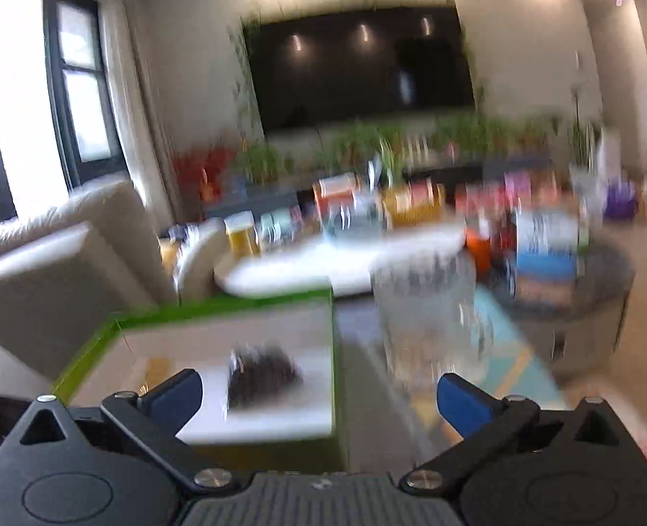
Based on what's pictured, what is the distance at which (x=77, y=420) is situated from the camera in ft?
0.223

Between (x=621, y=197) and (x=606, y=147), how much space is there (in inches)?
28.38

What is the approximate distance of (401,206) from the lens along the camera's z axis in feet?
3.416

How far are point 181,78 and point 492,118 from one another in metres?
2.357

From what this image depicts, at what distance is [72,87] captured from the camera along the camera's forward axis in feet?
5.455

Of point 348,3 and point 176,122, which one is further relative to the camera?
point 176,122

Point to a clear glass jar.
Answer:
(428, 315)

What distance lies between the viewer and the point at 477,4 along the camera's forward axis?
6.807 feet

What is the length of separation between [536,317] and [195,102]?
2.570 m

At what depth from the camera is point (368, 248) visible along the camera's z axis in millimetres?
945

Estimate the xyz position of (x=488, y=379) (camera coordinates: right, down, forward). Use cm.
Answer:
(14.6, 10.0, 28.2)

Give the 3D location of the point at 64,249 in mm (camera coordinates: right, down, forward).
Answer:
(-474, -33, 537)

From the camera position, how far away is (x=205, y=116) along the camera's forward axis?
242.2 centimetres

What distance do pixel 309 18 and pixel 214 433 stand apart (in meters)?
2.670

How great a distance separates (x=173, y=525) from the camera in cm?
3.9

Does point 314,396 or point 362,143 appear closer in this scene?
point 314,396

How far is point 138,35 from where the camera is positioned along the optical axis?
201.3cm

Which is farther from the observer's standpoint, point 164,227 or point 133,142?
point 164,227
